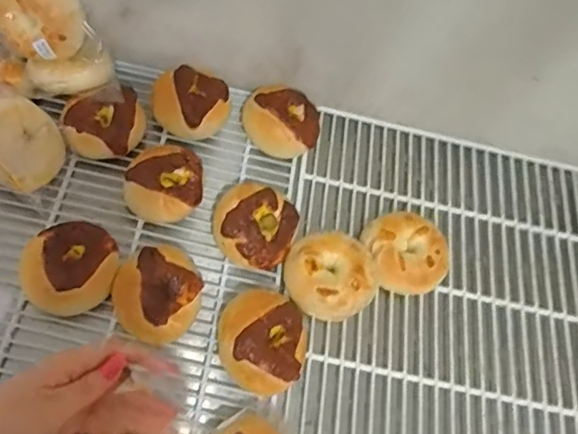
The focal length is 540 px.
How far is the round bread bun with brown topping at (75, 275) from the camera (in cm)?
64.7
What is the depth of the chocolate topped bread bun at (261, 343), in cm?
64.2
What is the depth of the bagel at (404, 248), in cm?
72.6
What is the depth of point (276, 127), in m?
0.754
